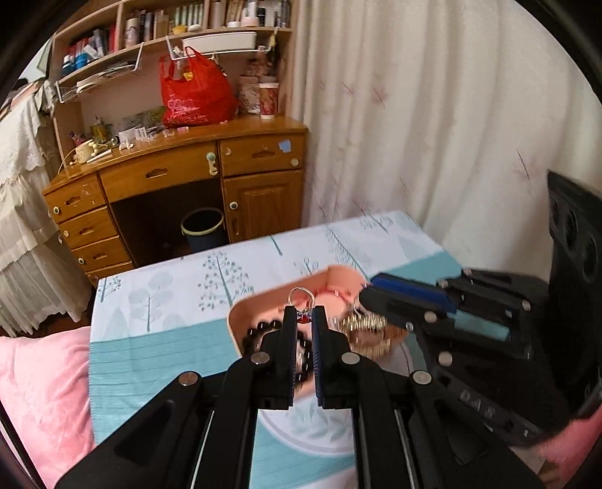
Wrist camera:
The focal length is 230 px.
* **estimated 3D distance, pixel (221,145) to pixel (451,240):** 77.4 cm
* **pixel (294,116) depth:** 90.7 cm
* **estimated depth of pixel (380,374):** 6.9 cm
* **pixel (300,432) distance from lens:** 19.2 cm
